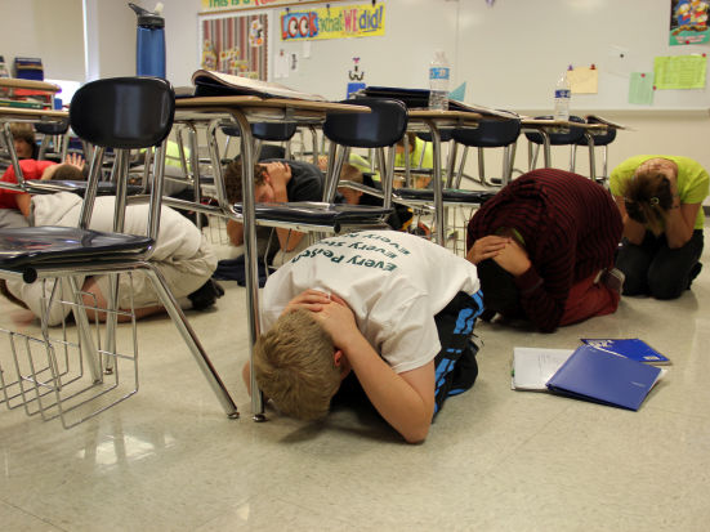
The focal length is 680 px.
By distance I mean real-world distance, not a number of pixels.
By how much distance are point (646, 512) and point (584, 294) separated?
1.30 meters

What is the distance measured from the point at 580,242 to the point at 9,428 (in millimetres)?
1740

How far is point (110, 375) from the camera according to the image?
69.4 inches

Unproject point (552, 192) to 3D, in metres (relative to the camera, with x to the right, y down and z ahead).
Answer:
(0.61, -0.23, 2.09)

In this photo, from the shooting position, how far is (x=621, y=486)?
122cm

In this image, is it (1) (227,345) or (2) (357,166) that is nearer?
(1) (227,345)

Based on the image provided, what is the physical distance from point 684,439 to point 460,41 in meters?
5.35

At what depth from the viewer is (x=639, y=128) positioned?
5.72 metres

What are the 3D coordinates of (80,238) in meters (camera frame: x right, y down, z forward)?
(-0.52, -0.05, 1.29)

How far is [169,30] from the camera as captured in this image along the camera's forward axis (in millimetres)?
7858

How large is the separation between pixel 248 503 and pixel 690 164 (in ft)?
7.57

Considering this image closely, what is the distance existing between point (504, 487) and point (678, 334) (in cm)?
132

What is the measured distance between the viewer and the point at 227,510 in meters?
1.12

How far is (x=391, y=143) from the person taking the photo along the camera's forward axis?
6.81ft

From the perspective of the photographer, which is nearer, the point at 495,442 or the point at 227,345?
the point at 495,442

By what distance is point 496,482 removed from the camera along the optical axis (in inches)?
48.4

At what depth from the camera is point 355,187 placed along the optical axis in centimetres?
269

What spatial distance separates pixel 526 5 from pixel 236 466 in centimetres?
554

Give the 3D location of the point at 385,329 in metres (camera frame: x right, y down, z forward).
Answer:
(0.06, 0.12, 1.29)

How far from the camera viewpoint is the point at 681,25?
5289 millimetres

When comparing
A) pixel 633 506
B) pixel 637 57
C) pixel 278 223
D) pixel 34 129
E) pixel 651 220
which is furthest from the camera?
pixel 637 57

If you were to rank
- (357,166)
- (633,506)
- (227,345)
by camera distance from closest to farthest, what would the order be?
(633,506), (227,345), (357,166)

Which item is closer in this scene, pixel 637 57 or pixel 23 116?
pixel 23 116
